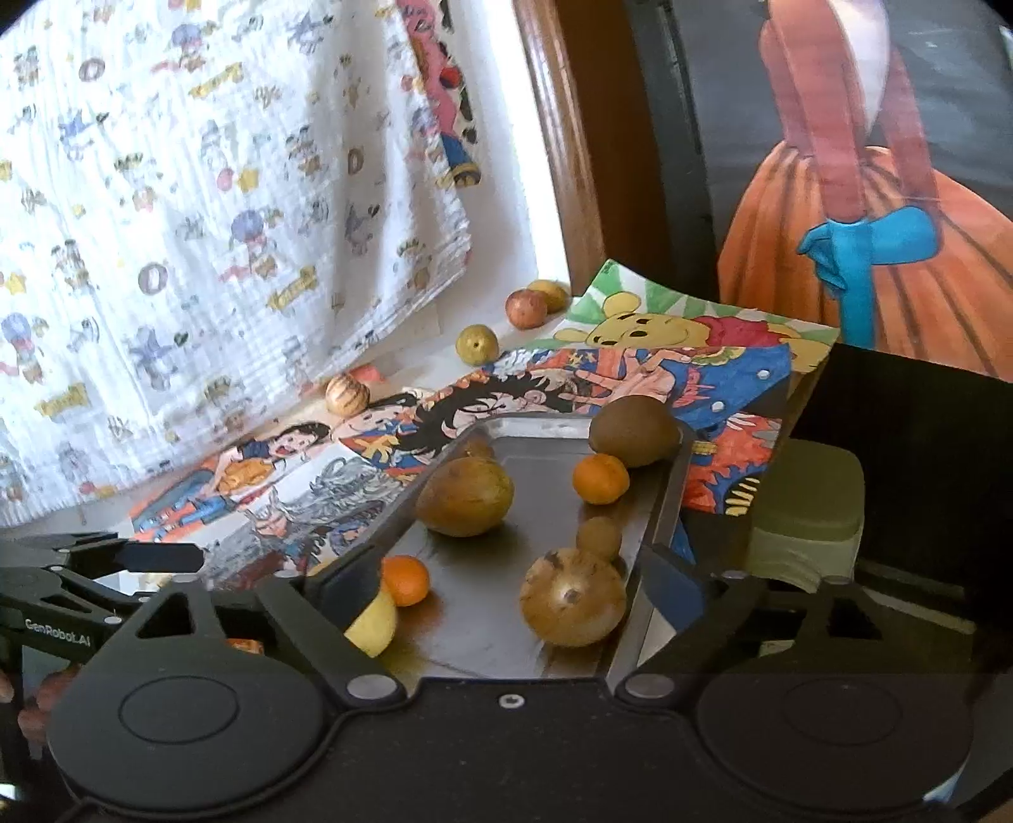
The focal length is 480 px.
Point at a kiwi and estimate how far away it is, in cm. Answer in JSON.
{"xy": [634, 430], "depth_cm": 32.3}
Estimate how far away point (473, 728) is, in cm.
4.6
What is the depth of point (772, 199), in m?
0.622
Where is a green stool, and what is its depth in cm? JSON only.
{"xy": [807, 509], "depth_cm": 59.9}
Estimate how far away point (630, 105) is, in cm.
65.4
